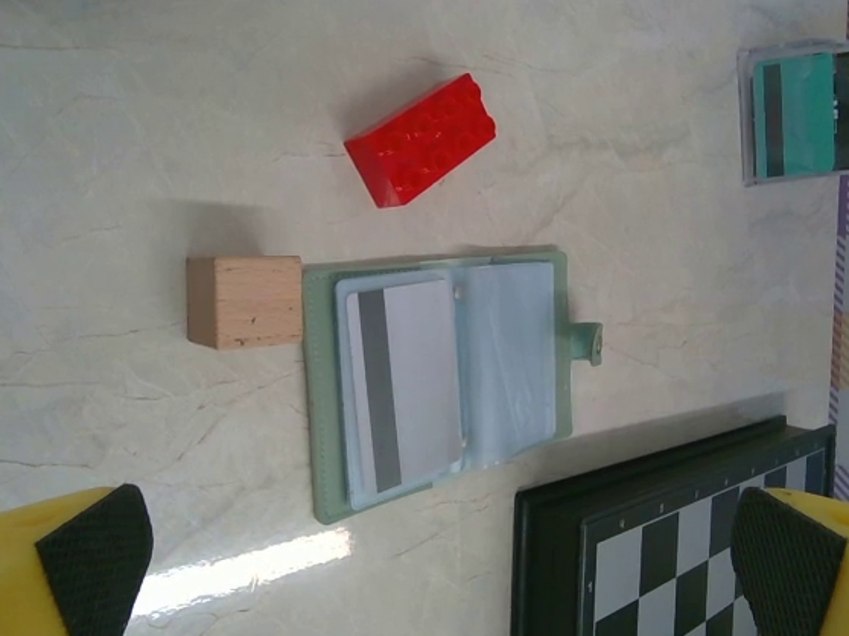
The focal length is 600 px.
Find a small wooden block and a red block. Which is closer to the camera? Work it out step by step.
Small wooden block: at (242, 302), depth: about 19.1 cm
Red block: at (422, 140), depth: about 24.7 cm
Comparison: 19.1 < 24.7
Answer: small wooden block
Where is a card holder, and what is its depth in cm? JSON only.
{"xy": [513, 361], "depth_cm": 30.1}
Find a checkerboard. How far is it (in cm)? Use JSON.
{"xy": [673, 551], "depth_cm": 34.8}
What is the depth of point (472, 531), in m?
0.30
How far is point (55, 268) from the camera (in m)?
0.18
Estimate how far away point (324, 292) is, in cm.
23.9
